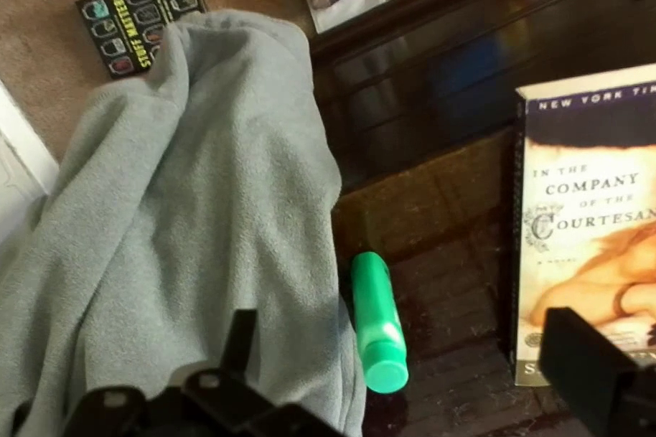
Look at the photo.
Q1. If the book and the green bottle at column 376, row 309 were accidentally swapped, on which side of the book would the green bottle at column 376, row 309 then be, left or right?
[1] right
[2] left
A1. 1

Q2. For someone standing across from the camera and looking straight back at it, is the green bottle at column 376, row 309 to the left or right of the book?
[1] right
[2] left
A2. 1

